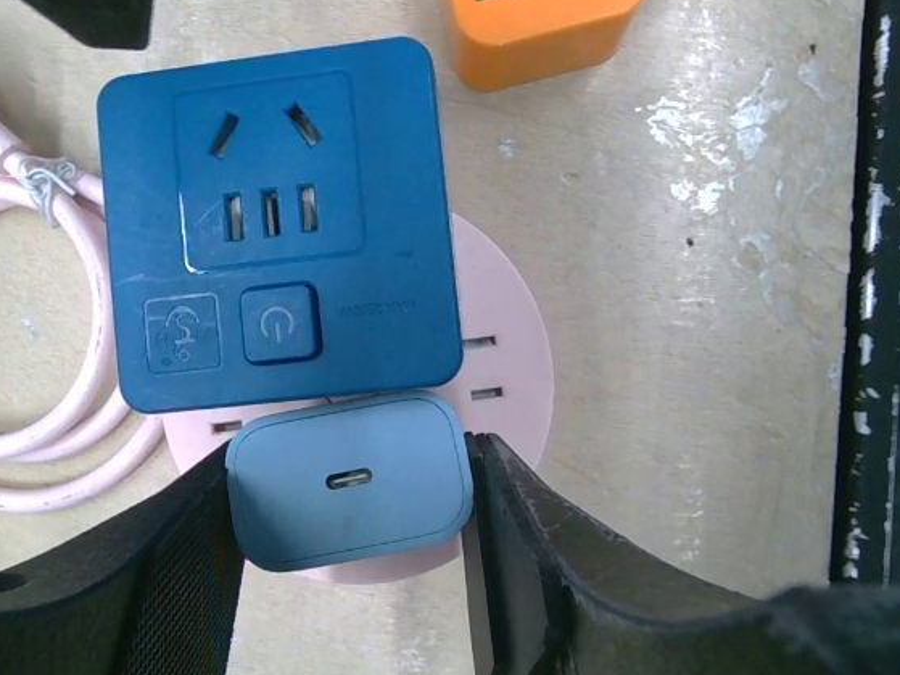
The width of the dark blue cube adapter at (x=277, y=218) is six centimetres.
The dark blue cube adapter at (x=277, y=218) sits eleven centimetres from the camera.
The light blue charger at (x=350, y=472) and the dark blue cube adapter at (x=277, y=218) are five centimetres apart.
